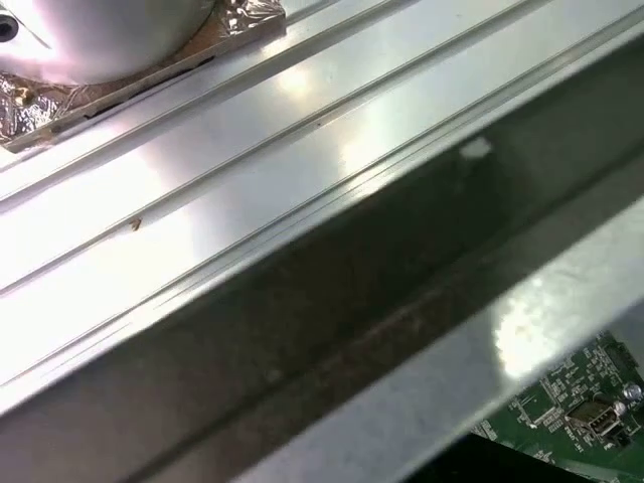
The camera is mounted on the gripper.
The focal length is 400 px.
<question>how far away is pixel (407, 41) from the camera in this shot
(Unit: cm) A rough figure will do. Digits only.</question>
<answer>23</answer>
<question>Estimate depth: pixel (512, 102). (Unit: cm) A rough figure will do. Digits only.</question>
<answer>23</answer>
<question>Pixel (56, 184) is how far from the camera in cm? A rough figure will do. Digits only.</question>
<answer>20</answer>
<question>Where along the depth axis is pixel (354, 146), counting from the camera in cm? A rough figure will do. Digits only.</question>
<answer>22</answer>
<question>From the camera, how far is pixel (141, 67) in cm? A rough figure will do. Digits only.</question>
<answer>20</answer>
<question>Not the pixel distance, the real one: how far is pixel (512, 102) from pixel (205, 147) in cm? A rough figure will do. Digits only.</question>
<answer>18</answer>
